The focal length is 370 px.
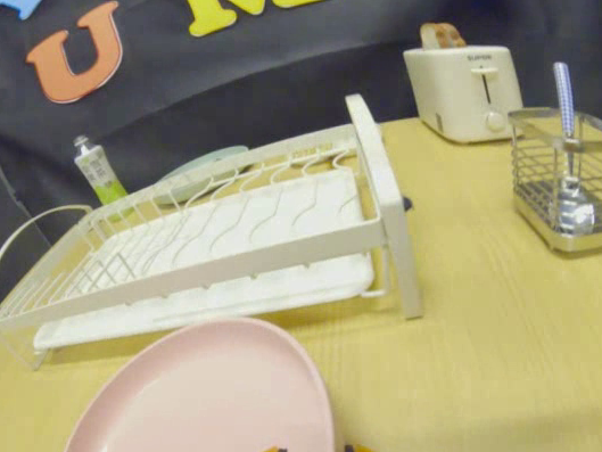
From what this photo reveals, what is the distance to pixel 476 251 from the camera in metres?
0.27

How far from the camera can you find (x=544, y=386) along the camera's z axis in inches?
5.63

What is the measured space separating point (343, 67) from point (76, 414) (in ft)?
2.66

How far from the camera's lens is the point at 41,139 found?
82.3cm

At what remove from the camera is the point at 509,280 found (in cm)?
22.8

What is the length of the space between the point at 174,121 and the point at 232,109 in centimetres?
14.4

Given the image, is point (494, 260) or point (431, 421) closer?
point (431, 421)

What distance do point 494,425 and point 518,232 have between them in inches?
7.94

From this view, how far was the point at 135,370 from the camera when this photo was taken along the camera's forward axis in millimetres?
211

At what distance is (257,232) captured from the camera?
383mm

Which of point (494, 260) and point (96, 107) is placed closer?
point (494, 260)

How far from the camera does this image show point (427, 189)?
0.40 meters

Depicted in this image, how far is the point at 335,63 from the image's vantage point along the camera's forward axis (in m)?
0.72

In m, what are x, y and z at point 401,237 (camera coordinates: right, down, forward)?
(0.054, 0.006, 0.195)

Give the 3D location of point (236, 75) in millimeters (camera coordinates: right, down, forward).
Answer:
(-145, -398, 754)

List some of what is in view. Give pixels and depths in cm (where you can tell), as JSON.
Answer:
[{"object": "wire basket", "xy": [571, 182]}, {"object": "dish rack", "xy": [216, 241], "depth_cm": 39.5}, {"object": "toaster", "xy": [464, 91], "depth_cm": 42.8}, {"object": "tube", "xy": [99, 171], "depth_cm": 62.1}]

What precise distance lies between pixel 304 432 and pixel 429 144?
20.45 inches

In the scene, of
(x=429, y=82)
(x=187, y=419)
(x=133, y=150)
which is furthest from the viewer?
(x=133, y=150)
